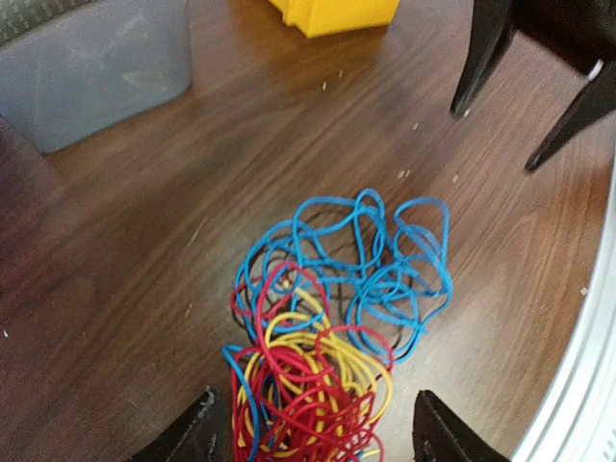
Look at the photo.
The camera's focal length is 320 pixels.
Give the along-axis distance from the fingertip plane to the grey bin at (108, 60). Report lengths in centimetres. Just the number. 10.2
Is the yellow bin at (315, 18) within a radius of 50 centimeters around the gripper fingertips? Answer yes or no. yes
Where is the grey bin at (108, 60) vertically relative to where my hand is pointing, in the wrist camera image in centimetres? Just the number. Use signs: + is up. 12.3
The gripper must shift which way to line up with the grey bin at (108, 60), left or right? left
